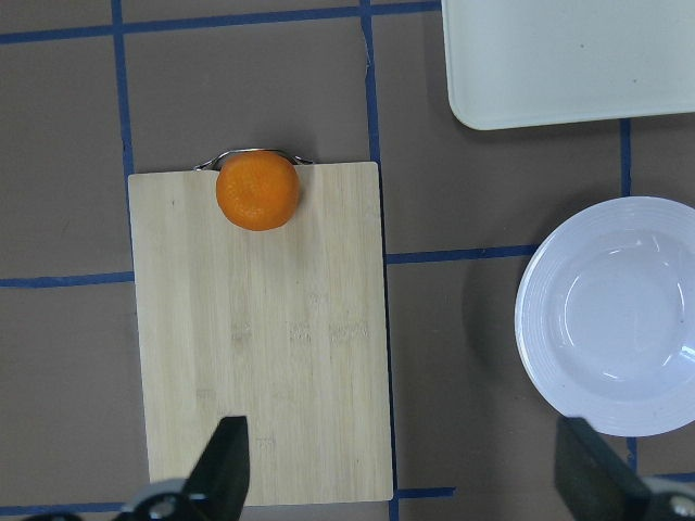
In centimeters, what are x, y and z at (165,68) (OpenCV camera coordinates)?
(-18.0, -18.9, 49.0)

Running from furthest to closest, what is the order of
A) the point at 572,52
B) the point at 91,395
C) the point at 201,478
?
the point at 91,395, the point at 572,52, the point at 201,478

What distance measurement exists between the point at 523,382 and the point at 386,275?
175 mm

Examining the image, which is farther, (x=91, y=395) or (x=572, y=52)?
(x=91, y=395)

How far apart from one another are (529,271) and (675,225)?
5.59 inches

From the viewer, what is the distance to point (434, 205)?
493 mm

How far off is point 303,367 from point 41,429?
0.280 meters

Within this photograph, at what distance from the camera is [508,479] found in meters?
0.507

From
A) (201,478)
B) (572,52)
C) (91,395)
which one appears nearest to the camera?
(201,478)

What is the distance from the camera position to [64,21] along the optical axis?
0.490 meters

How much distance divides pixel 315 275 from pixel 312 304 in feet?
0.095

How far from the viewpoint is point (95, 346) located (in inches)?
19.98

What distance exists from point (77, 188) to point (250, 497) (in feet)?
1.156

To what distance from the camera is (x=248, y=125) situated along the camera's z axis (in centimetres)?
49.2

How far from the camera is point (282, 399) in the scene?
496 mm

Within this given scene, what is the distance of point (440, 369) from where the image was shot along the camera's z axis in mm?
502

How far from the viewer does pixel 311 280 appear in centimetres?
48.9

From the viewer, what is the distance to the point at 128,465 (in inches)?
20.25

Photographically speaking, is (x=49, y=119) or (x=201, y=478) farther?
(x=49, y=119)

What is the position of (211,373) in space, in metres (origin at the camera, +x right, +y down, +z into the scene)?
(-0.137, 0.110, 0.496)

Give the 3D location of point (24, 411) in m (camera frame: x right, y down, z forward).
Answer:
(-0.334, 0.153, 0.514)

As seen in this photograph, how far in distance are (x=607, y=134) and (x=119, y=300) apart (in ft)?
1.658
